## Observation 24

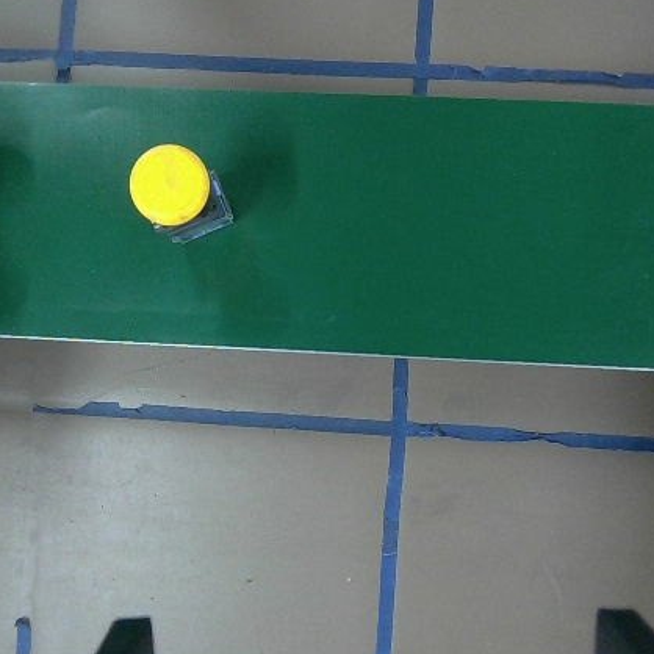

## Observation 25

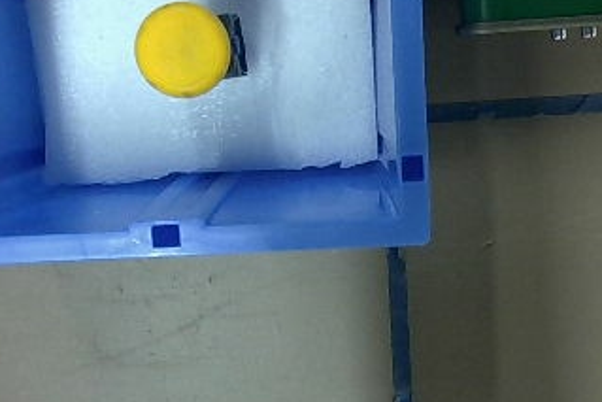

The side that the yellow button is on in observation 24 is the left.
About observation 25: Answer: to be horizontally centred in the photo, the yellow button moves right.
